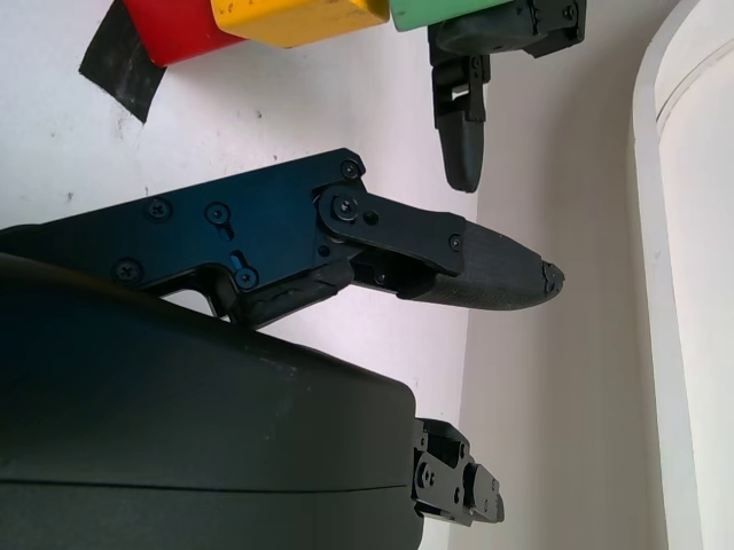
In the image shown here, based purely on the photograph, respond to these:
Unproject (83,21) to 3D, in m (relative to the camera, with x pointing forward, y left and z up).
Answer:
(0.163, 0.107, 0.093)

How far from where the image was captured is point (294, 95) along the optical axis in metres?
0.288

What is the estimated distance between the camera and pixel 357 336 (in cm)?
37.0

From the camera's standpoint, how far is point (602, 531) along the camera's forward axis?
608mm

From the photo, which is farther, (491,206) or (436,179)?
(491,206)

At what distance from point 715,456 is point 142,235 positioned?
0.752 metres

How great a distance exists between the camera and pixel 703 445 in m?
0.602

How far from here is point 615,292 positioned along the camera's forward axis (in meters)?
0.736

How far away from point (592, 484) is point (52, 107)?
72.9cm

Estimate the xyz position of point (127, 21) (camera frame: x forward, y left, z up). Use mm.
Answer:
(179, 100, 103)

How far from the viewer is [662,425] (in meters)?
0.523

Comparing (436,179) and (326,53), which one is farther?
(436,179)

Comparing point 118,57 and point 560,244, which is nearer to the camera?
point 118,57

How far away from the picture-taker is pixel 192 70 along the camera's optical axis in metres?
0.210

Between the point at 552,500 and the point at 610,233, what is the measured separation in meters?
0.452

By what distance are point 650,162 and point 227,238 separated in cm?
77.1

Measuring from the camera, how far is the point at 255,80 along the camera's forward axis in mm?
252

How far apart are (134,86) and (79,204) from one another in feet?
0.184

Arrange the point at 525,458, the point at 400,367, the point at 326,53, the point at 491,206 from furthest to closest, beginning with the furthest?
1. the point at 491,206
2. the point at 525,458
3. the point at 400,367
4. the point at 326,53

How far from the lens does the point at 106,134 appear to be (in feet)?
0.562

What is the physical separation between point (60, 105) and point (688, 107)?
99.9 centimetres

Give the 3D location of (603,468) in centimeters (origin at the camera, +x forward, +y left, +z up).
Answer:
(63.8, -32.4, -27.4)

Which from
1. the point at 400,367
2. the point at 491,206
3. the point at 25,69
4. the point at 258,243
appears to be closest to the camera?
the point at 258,243
